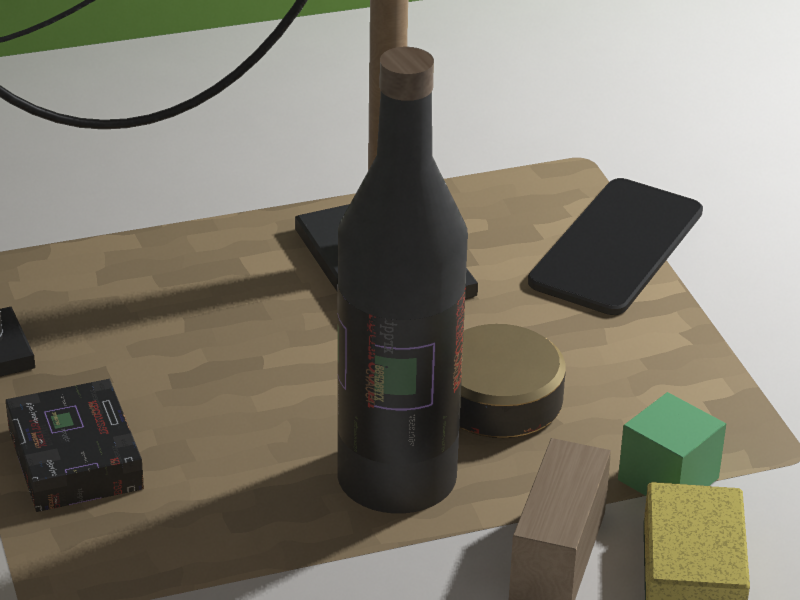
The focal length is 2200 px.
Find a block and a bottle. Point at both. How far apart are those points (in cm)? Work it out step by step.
Block: pixel (559, 522), depth ≈ 128.3 cm
Bottle: pixel (401, 308), depth ≈ 127.0 cm
Gap across the image ≈ 15.5 cm
Depth gap = 128.3 - 127.0 = 1.3 cm
Total distance = √(gap across the image² + depth gap²) = √(15.5² + 1.3²) = 15.6 cm
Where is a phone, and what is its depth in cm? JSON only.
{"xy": [615, 246], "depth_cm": 158.8}
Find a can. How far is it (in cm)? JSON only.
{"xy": [509, 381], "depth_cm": 141.6}
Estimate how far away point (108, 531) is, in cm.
134.6
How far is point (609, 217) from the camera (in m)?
1.618
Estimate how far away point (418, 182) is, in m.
1.244
